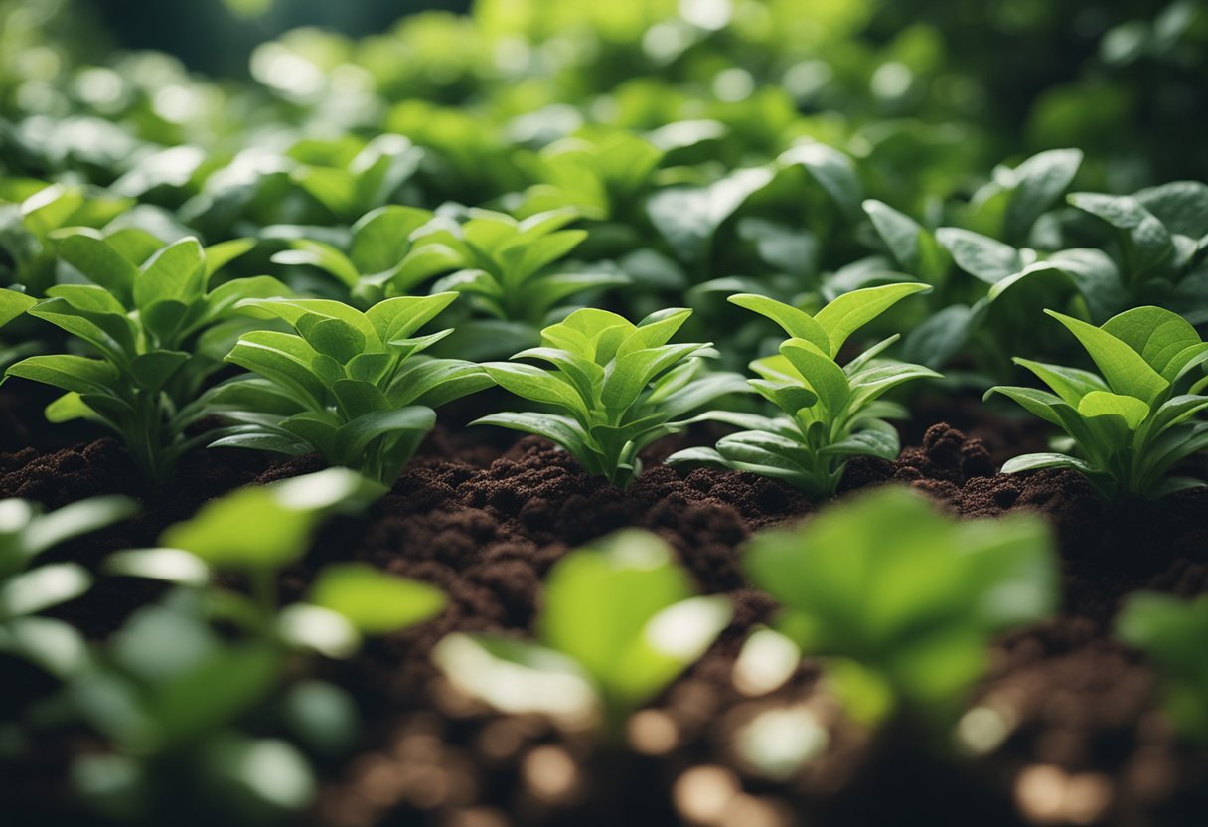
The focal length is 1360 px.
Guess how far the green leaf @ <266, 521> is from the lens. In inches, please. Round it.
About 15 inches
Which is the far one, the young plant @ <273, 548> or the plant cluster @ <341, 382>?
The plant cluster
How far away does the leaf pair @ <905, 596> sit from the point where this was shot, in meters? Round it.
About 0.37 meters
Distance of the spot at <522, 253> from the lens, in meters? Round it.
About 0.63 meters
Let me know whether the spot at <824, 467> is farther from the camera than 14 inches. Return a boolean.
True
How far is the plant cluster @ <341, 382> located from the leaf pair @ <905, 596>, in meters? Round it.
About 0.24 meters
